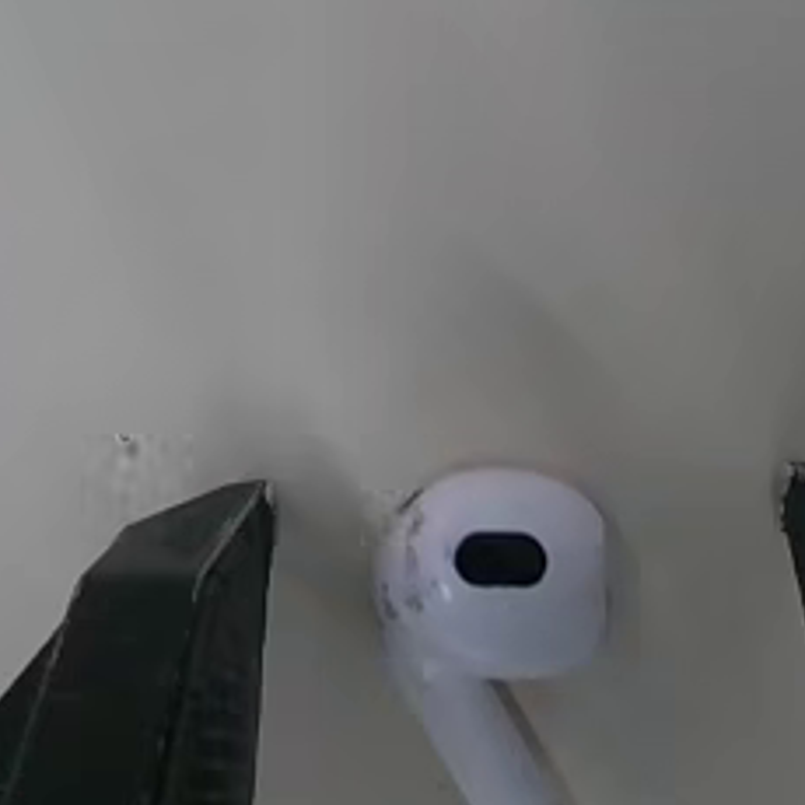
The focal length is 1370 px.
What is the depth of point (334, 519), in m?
0.105
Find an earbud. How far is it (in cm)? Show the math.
Location: (488, 610)
Opposite edges: (393, 659), (589, 659)
Size in the image = 589 - 393 = 196 px
True size: about 1.5 cm
Distance from the camera = focal length * true size / size in the image = 1370 * 1.5 / 196 = 10.5 cm
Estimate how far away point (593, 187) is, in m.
0.098
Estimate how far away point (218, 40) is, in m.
0.097
